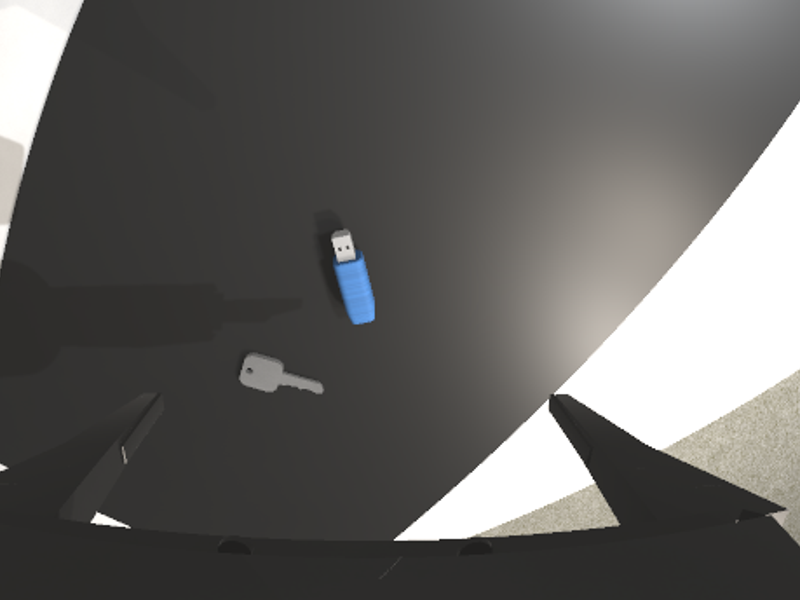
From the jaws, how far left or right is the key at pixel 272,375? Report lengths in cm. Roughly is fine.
4 centimetres left

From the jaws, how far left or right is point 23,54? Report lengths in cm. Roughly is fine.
15 centimetres left

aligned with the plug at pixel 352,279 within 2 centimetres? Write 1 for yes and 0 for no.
1

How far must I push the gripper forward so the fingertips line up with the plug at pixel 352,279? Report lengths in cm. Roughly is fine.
about 11 centimetres

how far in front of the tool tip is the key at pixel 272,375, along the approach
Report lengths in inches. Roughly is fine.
about 5 inches

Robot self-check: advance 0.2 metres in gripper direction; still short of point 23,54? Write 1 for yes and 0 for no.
0

